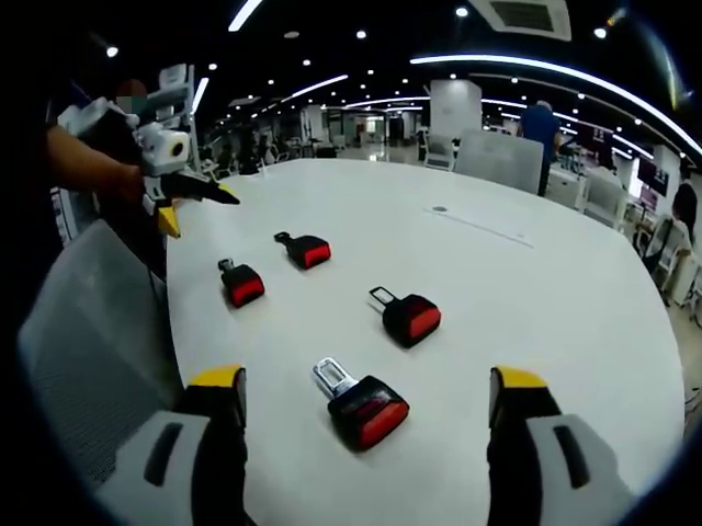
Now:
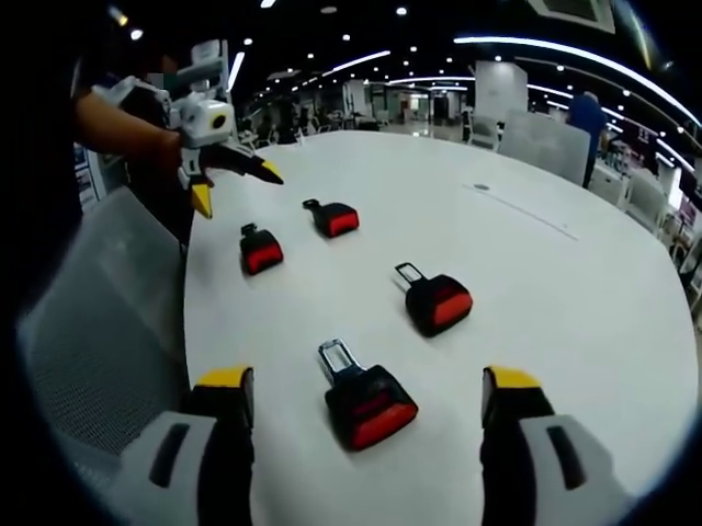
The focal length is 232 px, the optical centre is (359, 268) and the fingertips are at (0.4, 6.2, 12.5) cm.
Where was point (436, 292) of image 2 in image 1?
[408, 309]
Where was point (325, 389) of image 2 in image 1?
[325, 402]
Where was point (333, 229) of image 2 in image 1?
[308, 261]
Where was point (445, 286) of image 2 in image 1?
[416, 304]
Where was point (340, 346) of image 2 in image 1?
[332, 365]
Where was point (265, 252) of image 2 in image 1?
[248, 286]
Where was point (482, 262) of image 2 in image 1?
[445, 280]
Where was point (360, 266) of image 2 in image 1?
[337, 294]
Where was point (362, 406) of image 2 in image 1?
[362, 409]
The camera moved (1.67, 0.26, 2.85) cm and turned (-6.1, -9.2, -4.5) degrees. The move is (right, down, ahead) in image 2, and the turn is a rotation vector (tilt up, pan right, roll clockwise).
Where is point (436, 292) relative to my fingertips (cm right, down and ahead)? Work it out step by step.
Match in image 1: (408, 309)
Lens distortion: small
With the camera's turn undone = (408, 309) rotated by (6.1, 9.2, 4.5) degrees = (445, 291)
Parallax in x = 445 − 436 = 9 px, too small to triangulate
Depth by eye ≈ 18.8 cm
Right of the camera ≈ 6.5 cm
Down from the camera ≈ 2.0 cm
Offset = (right, down, depth) − fingertips = (6.5, 2.0, 18.8) − (0.4, 6.2, 12.5) = (6.1, -4.2, 6.3) cm
Between the fingers? no
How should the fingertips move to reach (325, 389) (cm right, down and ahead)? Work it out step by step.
Match in image 1: (325, 402)
Lens distortion: too large to triangulate
Depth by eye ≈ 15.7 cm
Right of the camera ≈ -2.6 cm
Down from the camera ≈ 9.2 cm
Offset = (right, down, depth) − fingertips = (-2.6, 9.2, 15.7) − (0.4, 6.2, 12.5) = (-3.0, 3.0, 3.2) cm
Between the fingers? no
